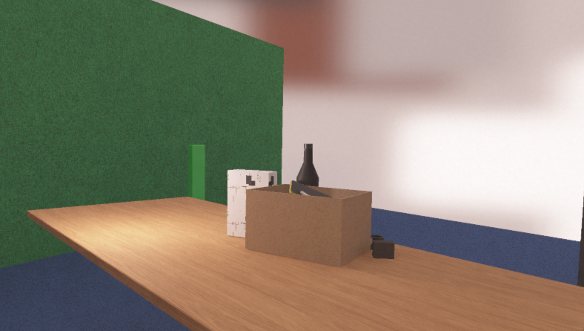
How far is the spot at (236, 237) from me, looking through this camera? 1343 millimetres
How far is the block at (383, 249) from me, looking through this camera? 1123 millimetres
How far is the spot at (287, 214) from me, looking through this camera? 1113 millimetres
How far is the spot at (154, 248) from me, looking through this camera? 1191 millimetres
